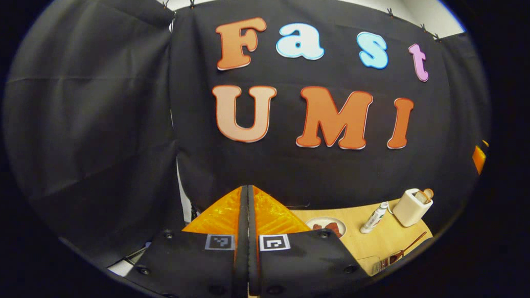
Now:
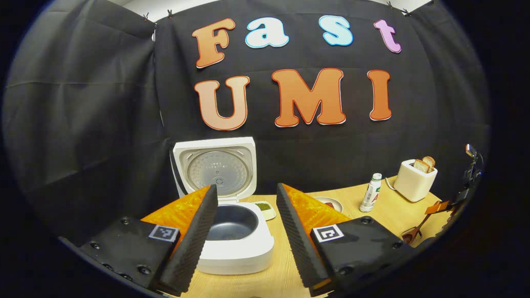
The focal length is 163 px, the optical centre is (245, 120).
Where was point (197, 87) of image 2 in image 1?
[215, 90]
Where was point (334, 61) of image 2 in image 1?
[366, 84]
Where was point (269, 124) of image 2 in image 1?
[287, 141]
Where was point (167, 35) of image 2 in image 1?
[187, 26]
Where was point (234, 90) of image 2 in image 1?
[258, 100]
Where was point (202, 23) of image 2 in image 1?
[229, 19]
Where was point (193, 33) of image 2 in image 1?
[217, 29]
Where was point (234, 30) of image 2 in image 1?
[264, 32]
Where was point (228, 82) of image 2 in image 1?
[252, 90]
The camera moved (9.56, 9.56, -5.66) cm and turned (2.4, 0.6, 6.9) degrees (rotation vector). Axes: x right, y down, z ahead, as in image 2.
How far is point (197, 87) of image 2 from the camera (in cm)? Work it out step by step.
Match in image 1: (215, 90)
Lens distortion: too large to triangulate
Depth by eye ≈ 90.2 cm
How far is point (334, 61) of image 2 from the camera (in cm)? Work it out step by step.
Match in image 1: (366, 84)
Lens distortion: too large to triangulate
Depth by eye ≈ 66.4 cm
